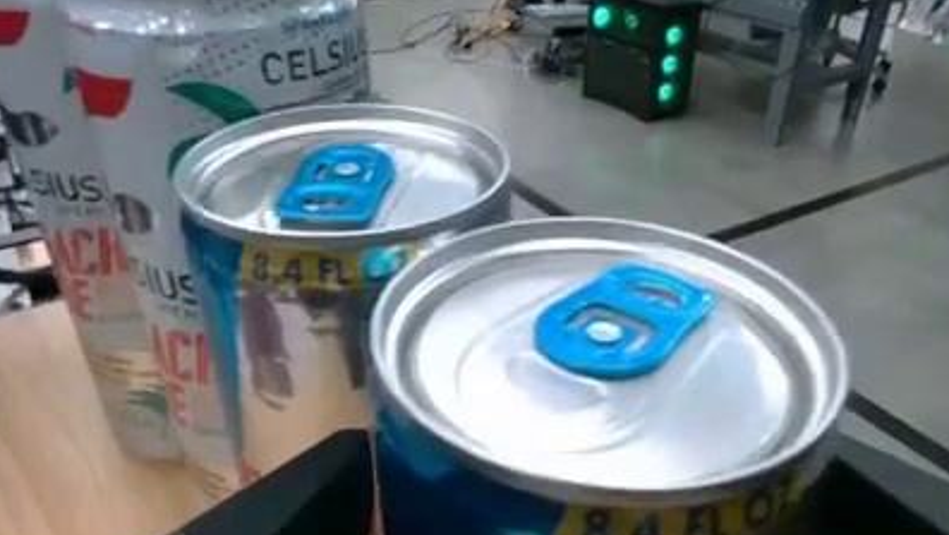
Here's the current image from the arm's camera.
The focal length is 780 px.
**Question:** Tell me the distance between the camera and the blue-tabbed can at x=327, y=190. Measure in cm.
**Answer:** 11

**Question:** The gripper should point straight at the blue-tabbed can at x=327, y=190. How far must it move in each in-plane direction (cm)? Use signs: + is right and down.
**Answer:** [-4, -4]

